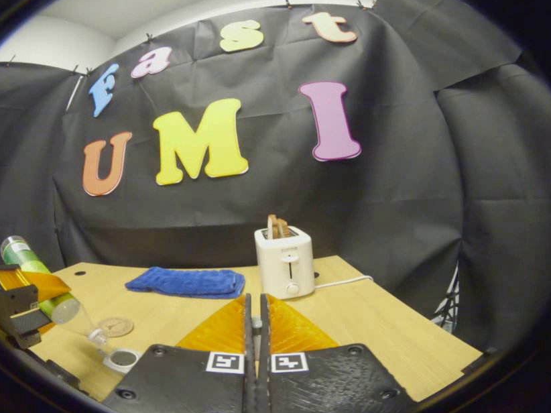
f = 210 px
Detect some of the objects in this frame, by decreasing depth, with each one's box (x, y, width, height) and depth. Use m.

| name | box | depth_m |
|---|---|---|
| orange letter U | [82, 132, 50, 64] | 0.736 |
| yellow letter M | [153, 99, 95, 86] | 0.690 |
| purple letter I | [299, 81, 62, 80] | 0.592 |
| blue towel | [125, 267, 120, 32] | 0.529 |
| white toaster | [254, 226, 61, 73] | 0.435 |
| round wooden coaster | [99, 317, 35, 20] | 0.303 |

